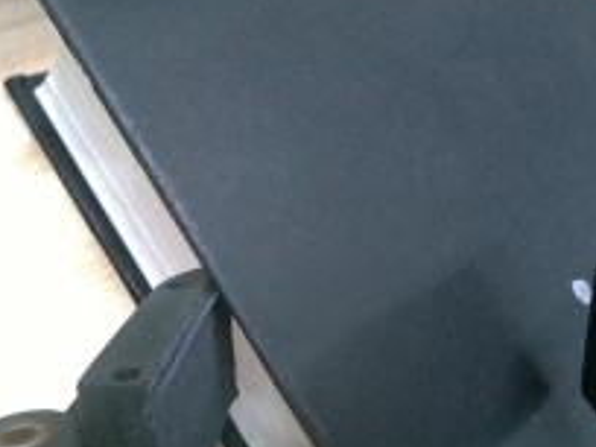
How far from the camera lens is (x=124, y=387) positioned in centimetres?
6.5

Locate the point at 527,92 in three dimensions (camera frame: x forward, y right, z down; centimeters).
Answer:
(13.4, 4.9, -2.8)

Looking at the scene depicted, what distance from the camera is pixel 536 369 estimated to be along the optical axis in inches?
3.97

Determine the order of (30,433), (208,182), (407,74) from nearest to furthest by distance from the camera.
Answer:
(30,433)
(208,182)
(407,74)

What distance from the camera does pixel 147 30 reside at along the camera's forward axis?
0.324ft

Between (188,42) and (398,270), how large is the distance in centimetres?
4.7

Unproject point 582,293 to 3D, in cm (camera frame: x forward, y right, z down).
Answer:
(11.6, 5.4, 1.3)

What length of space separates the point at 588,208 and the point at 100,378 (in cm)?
10.3

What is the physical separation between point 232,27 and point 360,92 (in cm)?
2.3

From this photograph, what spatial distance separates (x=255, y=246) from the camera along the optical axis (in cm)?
9.2

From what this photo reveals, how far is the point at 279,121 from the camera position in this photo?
3.96 inches

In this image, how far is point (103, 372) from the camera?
68 mm

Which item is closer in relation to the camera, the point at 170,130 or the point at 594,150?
the point at 170,130

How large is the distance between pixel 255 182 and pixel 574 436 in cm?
6.5

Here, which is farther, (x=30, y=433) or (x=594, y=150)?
(x=594, y=150)

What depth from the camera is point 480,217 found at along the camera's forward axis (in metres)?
0.11

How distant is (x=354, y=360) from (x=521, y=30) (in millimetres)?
93

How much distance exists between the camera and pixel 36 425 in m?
0.07

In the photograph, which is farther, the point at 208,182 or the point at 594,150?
the point at 594,150

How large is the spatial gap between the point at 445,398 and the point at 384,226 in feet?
0.09

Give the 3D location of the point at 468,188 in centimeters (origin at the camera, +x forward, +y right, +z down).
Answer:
(11.2, 3.1, -0.6)

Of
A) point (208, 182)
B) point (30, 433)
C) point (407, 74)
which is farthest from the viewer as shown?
point (407, 74)

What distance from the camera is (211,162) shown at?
94 mm
